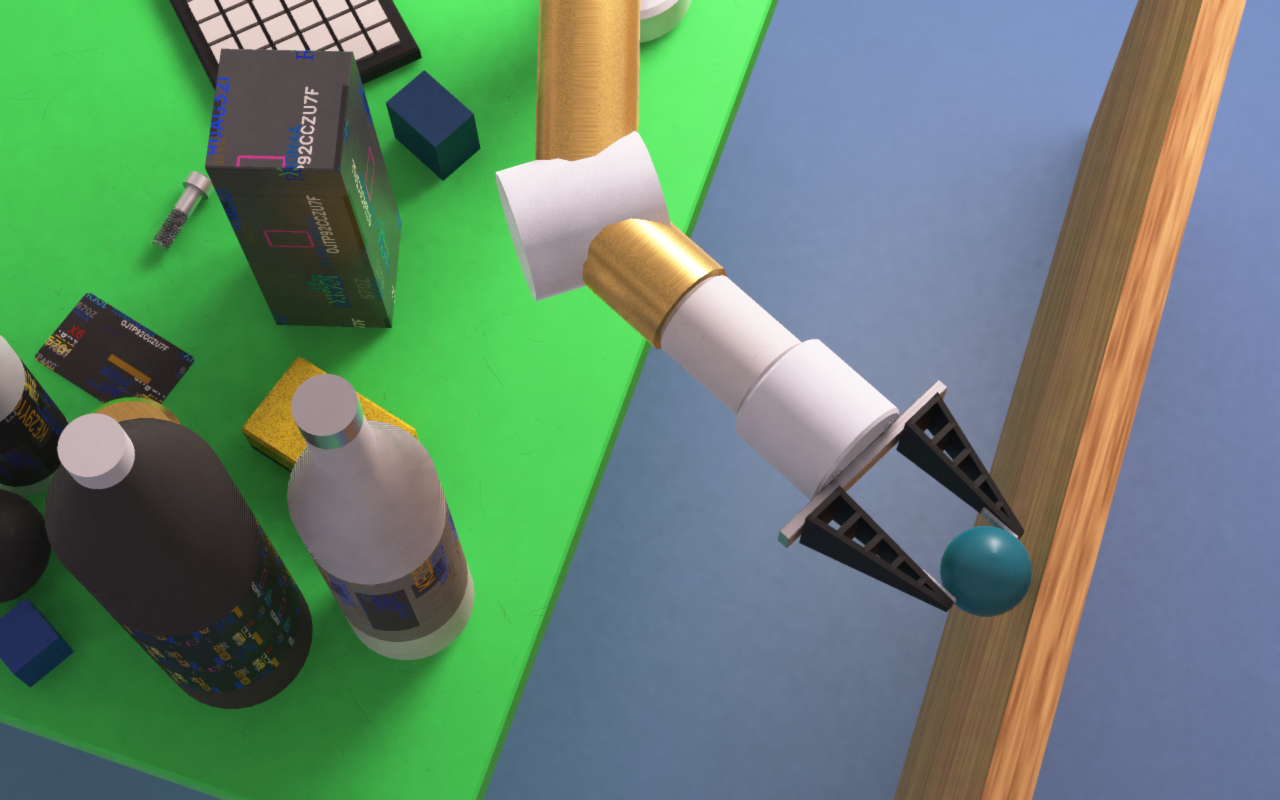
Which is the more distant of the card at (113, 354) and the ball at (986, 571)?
the card

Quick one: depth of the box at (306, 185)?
107.3 centimeters

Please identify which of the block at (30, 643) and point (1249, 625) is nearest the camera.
the block at (30, 643)

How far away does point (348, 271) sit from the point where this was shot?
117.0 centimeters

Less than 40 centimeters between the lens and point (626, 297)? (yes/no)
no

